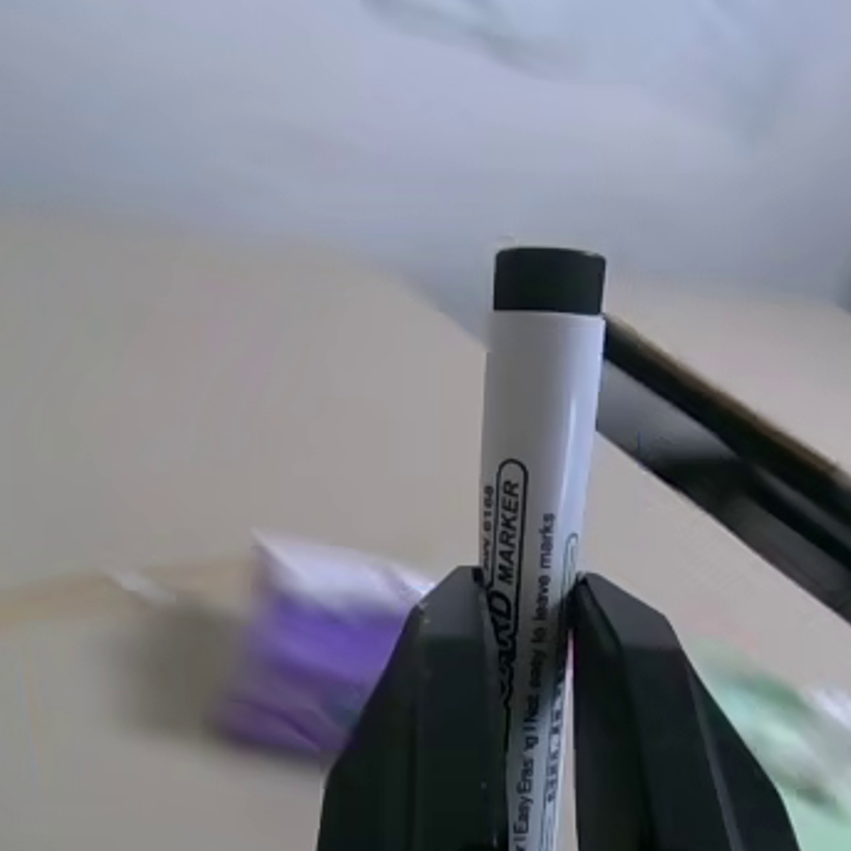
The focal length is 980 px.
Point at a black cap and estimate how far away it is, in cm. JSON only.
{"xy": [534, 279], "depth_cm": 11.4}
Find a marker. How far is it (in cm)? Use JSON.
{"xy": [547, 326], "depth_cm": 11.5}
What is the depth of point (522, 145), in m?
1.369
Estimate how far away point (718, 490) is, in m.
1.496
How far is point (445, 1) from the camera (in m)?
1.167
